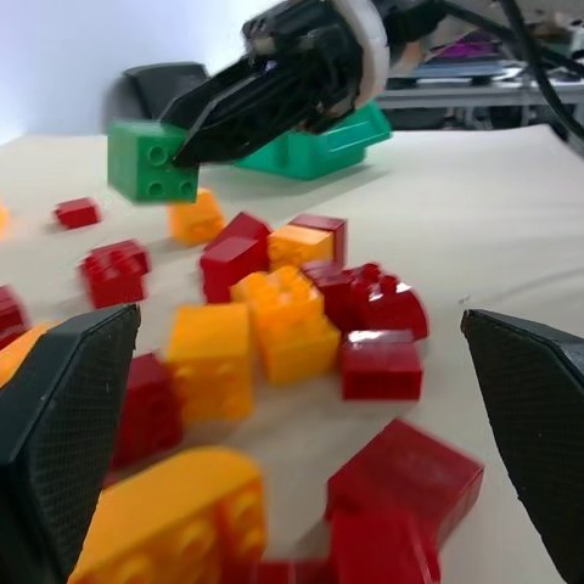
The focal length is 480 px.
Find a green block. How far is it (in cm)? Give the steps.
Pixel: (305, 157)
Endpoints: (260, 170), (388, 124)
Span in pixels = √((388 − 260)² + (170 − 124)²) = 136 px
Physical span ≈ 14.6 cm
Depth = focal length × physical span / span in pixels = 480 × 14.6 / 136 = 51.5 cm
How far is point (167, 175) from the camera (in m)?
0.221
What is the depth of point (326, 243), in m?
0.279
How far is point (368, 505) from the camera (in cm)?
13.9
